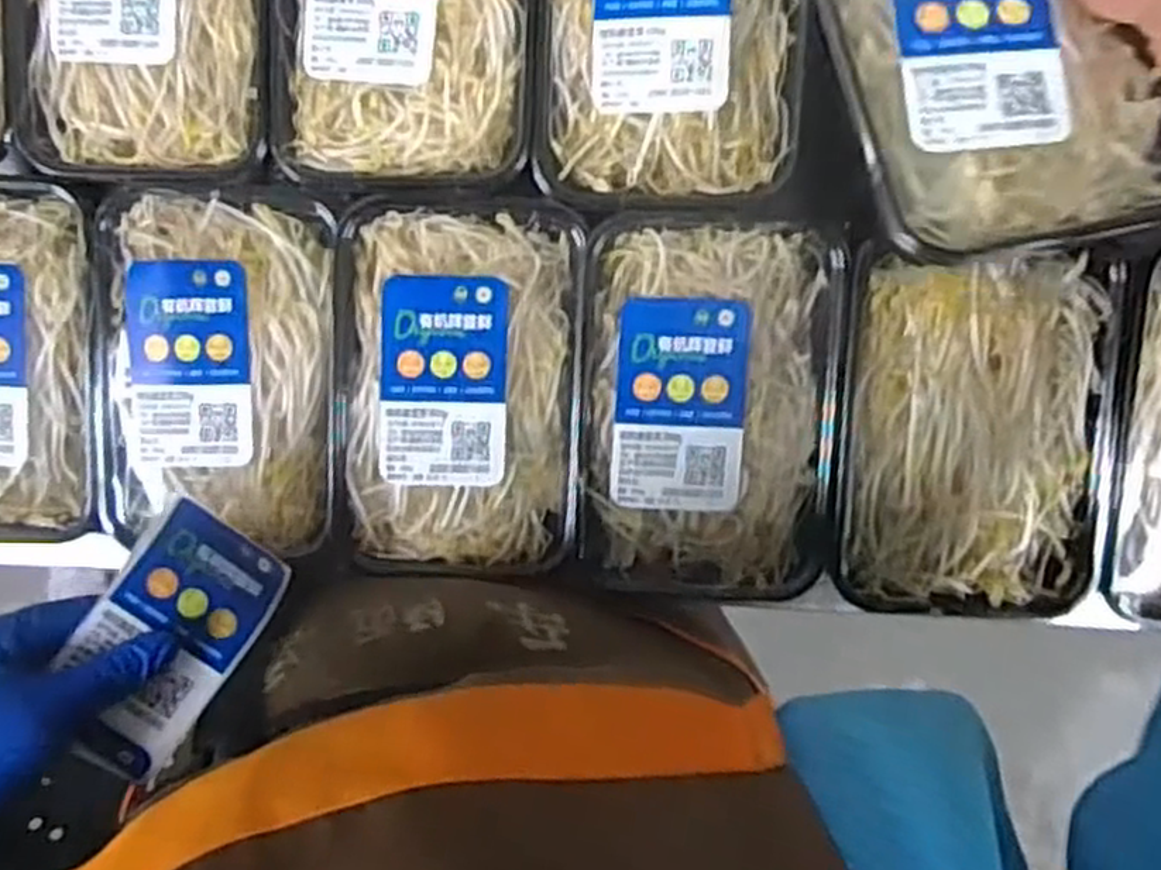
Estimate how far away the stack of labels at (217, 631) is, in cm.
43.2
